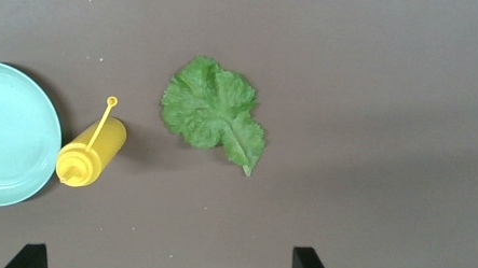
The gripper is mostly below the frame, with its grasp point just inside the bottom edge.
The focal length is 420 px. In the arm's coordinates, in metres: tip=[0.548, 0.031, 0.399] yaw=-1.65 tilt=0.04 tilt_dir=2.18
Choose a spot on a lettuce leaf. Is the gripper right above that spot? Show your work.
Lettuce leaf: at (209, 100)
Going straight down, the gripper lands at: (198, 109)
Error right in the picture ~ 0.015 m
Error up in the picture ~ 0.011 m
Picture right, in the arm's axes = (cos(yaw), sin(yaw)) = (cos(-1.65), sin(-1.65)) = (-0.079, -0.997)
Picture up, in the arm's axes = (-sin(yaw), cos(yaw)) = (0.997, -0.079)
Move = error right * picture right + error up * picture up = 0.015 * (-0.079, -0.997) + 0.011 * (0.997, -0.079) = (0.010, -0.016) m
Target = tip + move = (0.548, 0.031) + (0.010, -0.016) = (0.558, 0.015) m
Distance to move = sqrt(0.010**2 + (-0.016)**2) = 0.019 m
Lined up (within 0.02 m)? 0.019 < 0.02, so yes
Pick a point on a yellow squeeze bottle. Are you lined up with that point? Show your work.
Yellow squeeze bottle: at (84, 157)
Going straight down, the gripper lands at: (198, 109)
Error right in the picture ~ -0.110 m
Error up in the picture ~ -0.027 m
Picture right, in the arm's axes = (cos(yaw), sin(yaw)) = (cos(-1.65), sin(-1.65)) = (-0.079, -0.997)
Picture up, in the arm's axes = (-sin(yaw), cos(yaw)) = (0.997, -0.079)
Move = error right * picture right + error up * picture up = -0.110 * (-0.079, -0.997) + (-0.027) * (0.997, -0.079) = (-0.018, 0.112) m
Target = tip + move = (0.548, 0.031) + (-0.018, 0.112) = (0.530, 0.143) m
Distance to move = sqrt((-0.018)**2 + 0.112**2) = 0.113 m
Lined up (within 0.02 m)? 0.113 >= 0.02, so no
